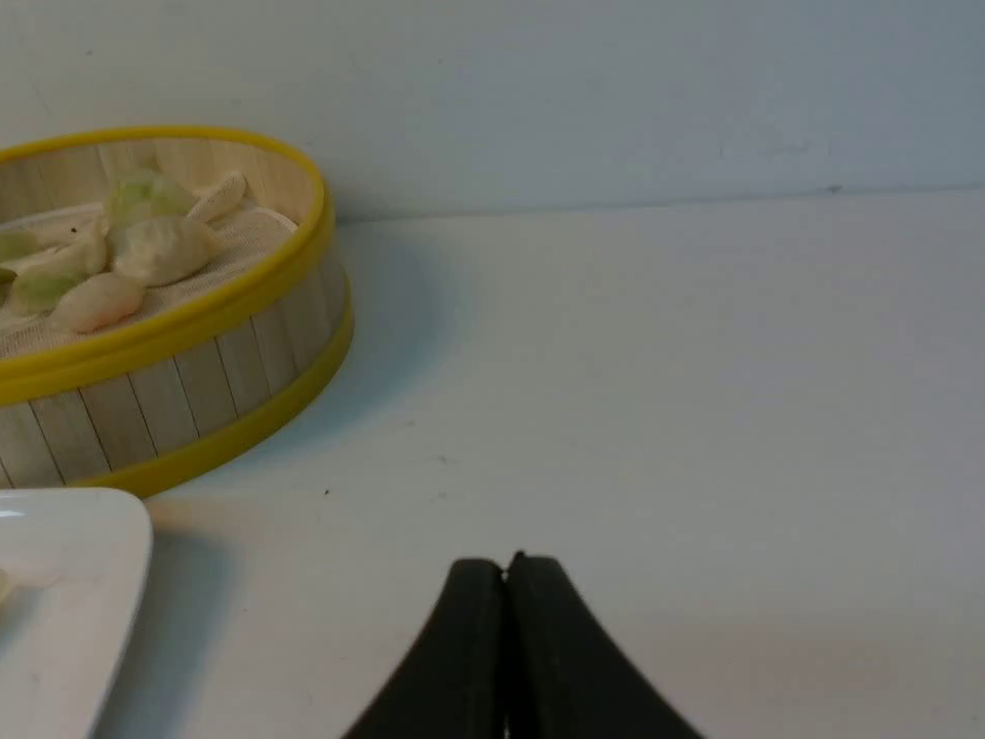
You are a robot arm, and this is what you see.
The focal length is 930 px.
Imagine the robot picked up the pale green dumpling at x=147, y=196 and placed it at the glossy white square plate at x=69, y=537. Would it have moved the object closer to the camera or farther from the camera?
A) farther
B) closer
B

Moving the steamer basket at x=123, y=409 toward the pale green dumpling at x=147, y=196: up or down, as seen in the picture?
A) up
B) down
A

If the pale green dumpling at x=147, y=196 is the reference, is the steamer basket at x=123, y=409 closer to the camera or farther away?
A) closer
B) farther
A

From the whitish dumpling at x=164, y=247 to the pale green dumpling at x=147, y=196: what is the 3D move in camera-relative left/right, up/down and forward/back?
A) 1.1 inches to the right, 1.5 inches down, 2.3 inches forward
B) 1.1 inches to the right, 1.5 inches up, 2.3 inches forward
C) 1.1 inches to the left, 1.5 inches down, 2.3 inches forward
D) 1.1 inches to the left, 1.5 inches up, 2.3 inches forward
D

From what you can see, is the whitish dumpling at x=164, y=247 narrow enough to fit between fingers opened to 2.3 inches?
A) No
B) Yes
B

